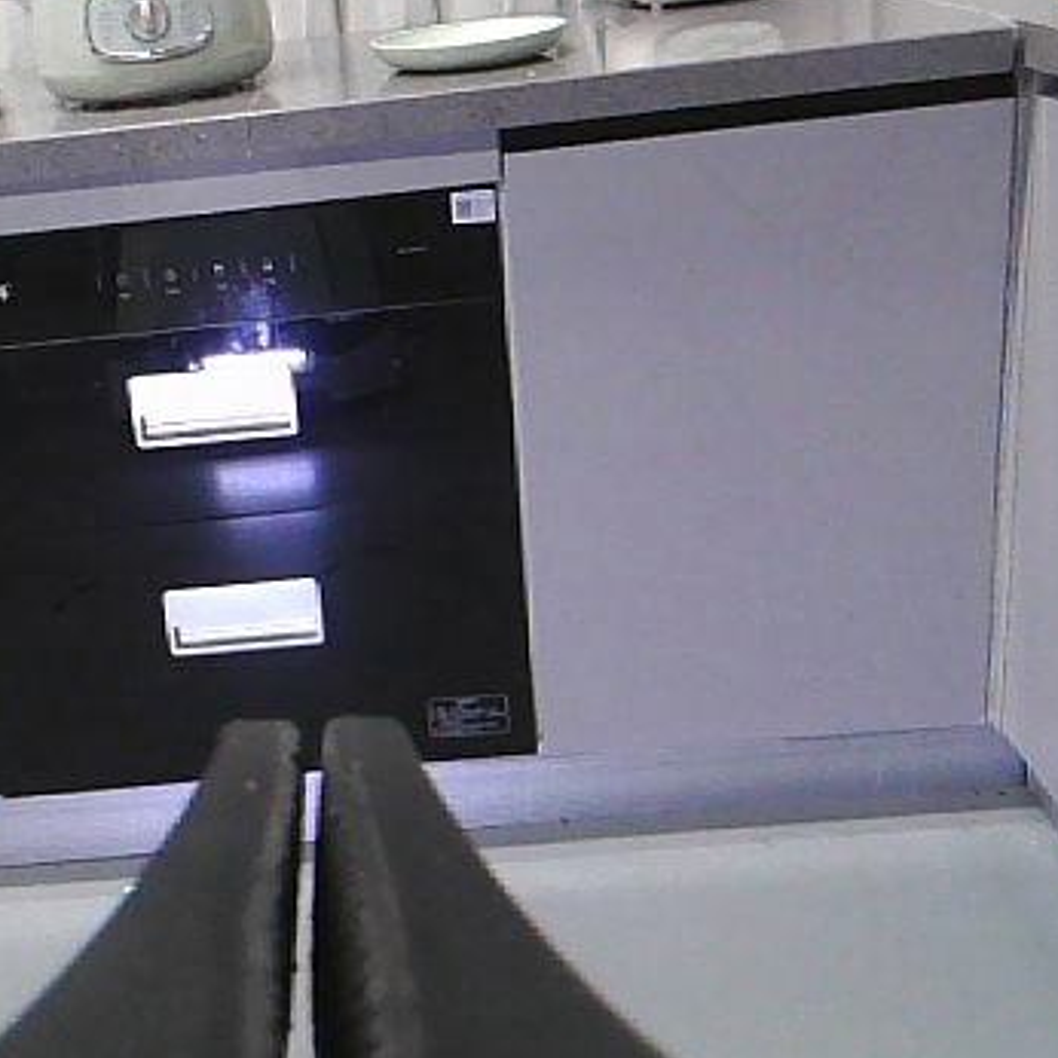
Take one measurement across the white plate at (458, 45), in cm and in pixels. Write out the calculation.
Actual size ≈ 17.2 cm
Edges: (381, 55), (560, 33)
Apparent size = sqrt((560 - 381)^2 + (55 - 33)^2) = 180 px
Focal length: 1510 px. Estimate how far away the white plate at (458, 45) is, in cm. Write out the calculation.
Depth = focal length * actual size / apparent size = 1510 * 17.2 / 180 = 144.3 cm
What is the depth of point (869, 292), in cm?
142.0
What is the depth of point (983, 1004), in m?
1.34
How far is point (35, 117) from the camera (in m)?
1.52
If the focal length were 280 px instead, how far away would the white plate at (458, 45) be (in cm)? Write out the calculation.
Depth = focal length * actual size / apparent size = 280 * 17.2 / 180 = 26.8 cm
